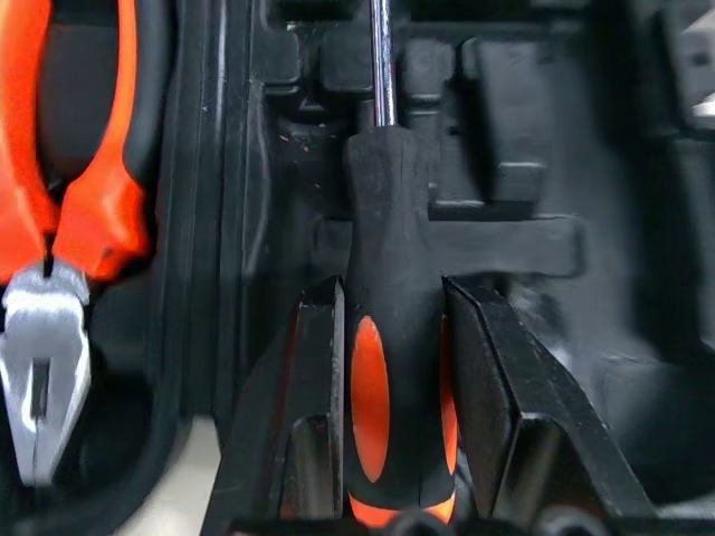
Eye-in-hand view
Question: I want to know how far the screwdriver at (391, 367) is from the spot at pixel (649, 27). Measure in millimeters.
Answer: 130

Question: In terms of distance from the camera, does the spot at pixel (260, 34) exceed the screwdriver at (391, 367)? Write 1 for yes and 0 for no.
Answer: 1

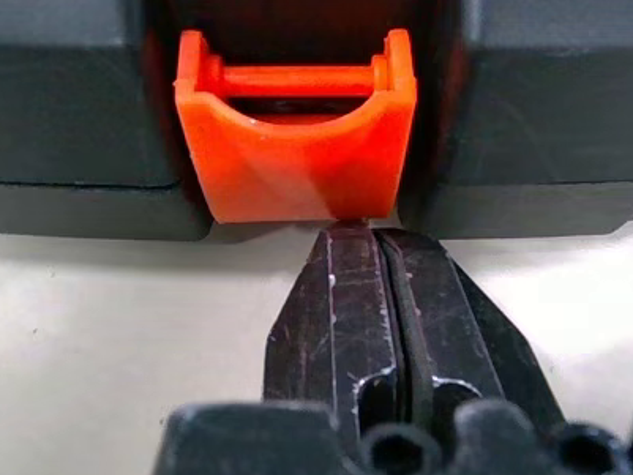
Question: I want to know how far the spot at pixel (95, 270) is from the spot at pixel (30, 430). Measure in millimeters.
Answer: 27

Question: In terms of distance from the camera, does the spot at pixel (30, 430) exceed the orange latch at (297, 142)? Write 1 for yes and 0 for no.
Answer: 1

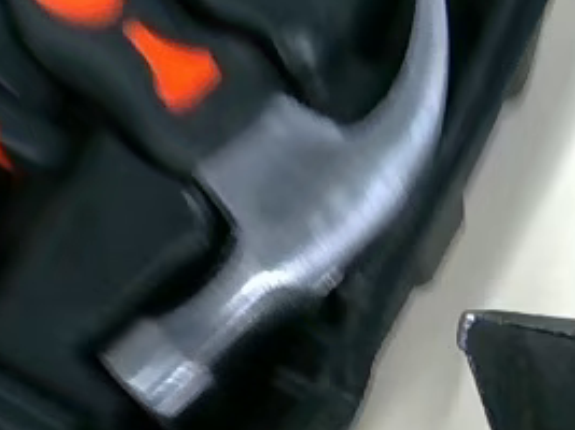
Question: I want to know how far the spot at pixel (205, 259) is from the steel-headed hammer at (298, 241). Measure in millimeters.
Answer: 17

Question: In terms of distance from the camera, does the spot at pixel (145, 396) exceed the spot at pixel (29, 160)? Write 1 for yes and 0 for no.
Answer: 0

